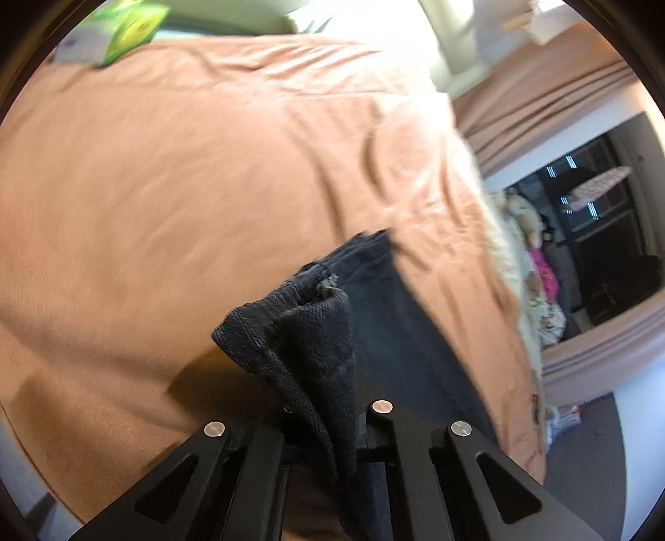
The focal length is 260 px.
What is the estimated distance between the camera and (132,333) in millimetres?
89

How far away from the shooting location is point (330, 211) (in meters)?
0.248

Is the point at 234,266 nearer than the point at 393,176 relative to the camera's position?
Yes

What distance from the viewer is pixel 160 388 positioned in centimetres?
8.8

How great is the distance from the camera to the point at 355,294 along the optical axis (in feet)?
0.669

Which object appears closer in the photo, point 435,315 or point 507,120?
point 435,315

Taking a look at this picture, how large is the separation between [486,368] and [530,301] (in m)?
1.336

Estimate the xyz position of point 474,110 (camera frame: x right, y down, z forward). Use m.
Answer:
(0.789, -0.972, 1.019)

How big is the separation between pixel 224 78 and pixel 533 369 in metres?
1.357

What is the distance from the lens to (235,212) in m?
0.168

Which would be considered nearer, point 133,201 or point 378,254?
point 133,201

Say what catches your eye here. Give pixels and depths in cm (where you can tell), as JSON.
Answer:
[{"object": "green box", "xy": [128, 29]}, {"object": "orange bedcover", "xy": [187, 187], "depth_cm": 14.4}]

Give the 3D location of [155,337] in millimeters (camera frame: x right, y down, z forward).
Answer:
(-83, 24, 97)

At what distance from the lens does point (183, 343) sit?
10.7 centimetres

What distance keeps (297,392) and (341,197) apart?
226mm

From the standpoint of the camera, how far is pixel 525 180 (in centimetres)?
162.1

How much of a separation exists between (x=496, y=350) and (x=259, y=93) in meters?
0.642

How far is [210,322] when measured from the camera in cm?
12.4
